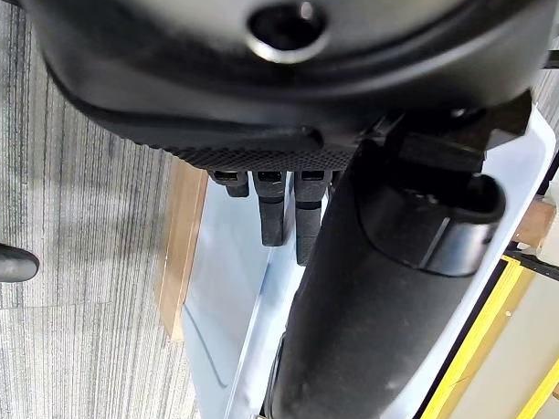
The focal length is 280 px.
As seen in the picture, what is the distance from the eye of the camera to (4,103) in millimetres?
427

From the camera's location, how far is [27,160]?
46.4cm

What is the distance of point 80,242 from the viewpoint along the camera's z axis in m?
0.55

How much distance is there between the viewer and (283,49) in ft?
0.15

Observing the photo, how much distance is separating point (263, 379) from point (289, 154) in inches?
9.27

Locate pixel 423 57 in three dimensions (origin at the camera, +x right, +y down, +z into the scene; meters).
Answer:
(0.023, -0.024, 0.044)

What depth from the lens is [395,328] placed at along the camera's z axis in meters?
0.06

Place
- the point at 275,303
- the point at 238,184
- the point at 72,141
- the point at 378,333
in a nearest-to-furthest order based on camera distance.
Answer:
the point at 378,333
the point at 238,184
the point at 275,303
the point at 72,141

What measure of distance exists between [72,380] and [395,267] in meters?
0.84

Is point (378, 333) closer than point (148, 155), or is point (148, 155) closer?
point (378, 333)

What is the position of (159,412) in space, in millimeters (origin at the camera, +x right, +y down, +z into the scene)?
(-347, 589, 800)

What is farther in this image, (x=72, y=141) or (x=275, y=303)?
(x=72, y=141)

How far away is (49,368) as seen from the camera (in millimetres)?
600

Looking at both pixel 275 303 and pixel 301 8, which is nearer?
pixel 301 8

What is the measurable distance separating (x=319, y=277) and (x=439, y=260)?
0.096 ft

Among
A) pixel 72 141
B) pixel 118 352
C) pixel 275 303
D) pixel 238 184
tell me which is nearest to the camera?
pixel 238 184

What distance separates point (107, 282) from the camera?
59.6 cm

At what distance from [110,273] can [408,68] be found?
2.227ft

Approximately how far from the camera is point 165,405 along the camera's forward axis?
802mm

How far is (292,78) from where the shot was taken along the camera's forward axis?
48 millimetres

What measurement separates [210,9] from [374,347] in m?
0.08

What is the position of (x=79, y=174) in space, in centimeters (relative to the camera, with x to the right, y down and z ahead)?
(-34.7, -5.9, 50.5)

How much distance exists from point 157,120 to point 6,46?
1.772 feet
